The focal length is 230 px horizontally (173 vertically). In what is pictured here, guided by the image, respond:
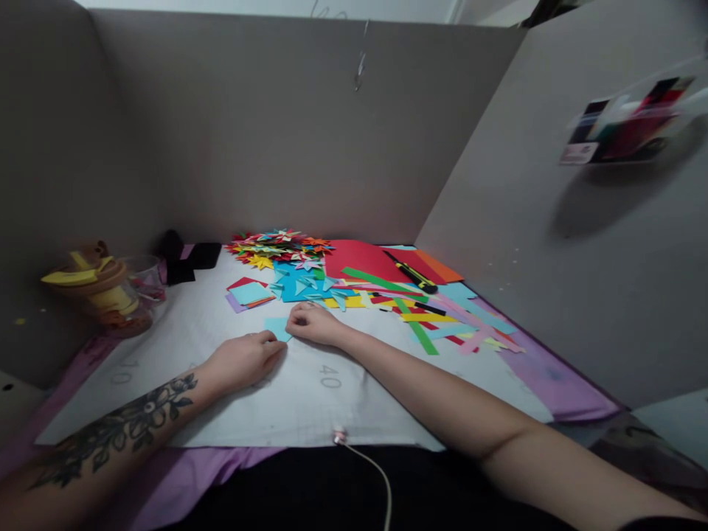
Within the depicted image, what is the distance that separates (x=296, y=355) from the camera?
37.0 centimetres

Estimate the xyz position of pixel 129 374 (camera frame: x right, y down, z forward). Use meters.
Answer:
(-0.315, 0.211, 0.258)

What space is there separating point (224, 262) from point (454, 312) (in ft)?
1.86

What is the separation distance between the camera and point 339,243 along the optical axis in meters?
0.74

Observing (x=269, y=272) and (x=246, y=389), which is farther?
(x=269, y=272)

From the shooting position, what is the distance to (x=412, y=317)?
517 mm

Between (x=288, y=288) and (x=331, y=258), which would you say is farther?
(x=331, y=258)

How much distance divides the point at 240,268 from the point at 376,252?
405 millimetres

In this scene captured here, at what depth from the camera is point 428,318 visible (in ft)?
1.74

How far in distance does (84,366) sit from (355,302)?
48.8 cm

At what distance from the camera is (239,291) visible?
472 millimetres

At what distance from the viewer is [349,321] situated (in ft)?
1.54

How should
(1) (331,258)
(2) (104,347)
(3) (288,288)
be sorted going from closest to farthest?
(2) (104,347) < (3) (288,288) < (1) (331,258)

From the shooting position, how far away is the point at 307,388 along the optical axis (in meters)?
0.32

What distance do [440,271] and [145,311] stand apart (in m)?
0.70

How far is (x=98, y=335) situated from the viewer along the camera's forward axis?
0.969 feet

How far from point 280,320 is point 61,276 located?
33.5 centimetres

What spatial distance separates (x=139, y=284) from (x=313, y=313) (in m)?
0.38

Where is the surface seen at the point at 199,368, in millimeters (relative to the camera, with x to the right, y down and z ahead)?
(-194, 178, 256)

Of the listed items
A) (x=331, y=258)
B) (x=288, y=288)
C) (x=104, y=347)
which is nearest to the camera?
(x=104, y=347)

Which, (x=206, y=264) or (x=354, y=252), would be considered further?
(x=354, y=252)

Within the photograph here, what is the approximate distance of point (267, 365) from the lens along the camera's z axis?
30.9 cm

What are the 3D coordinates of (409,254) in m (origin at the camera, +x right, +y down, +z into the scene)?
(0.161, -0.044, 0.794)
